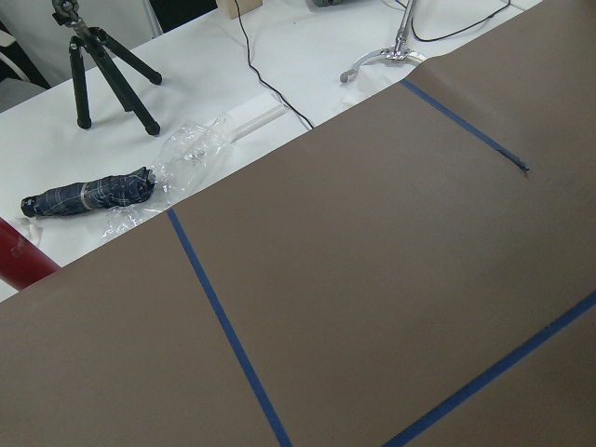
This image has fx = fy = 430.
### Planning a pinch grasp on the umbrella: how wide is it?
Roughly 0.047 m.

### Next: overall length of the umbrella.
Around 0.219 m long.

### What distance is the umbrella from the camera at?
Its depth is about 0.710 m.

